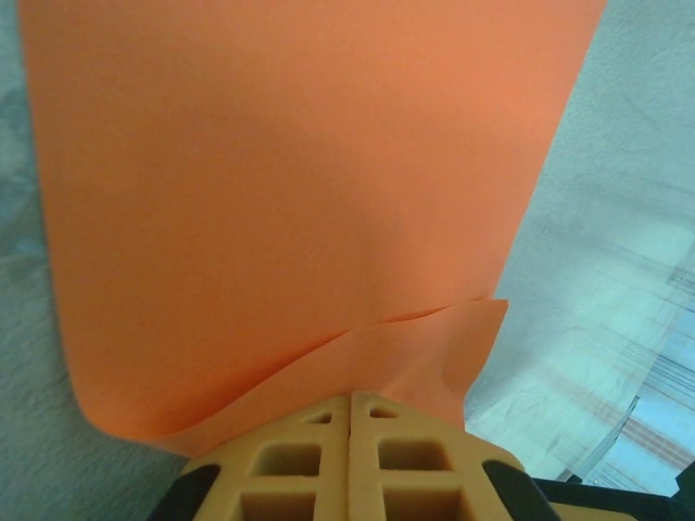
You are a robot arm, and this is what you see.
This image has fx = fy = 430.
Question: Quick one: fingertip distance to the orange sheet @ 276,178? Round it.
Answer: About 6 centimetres.

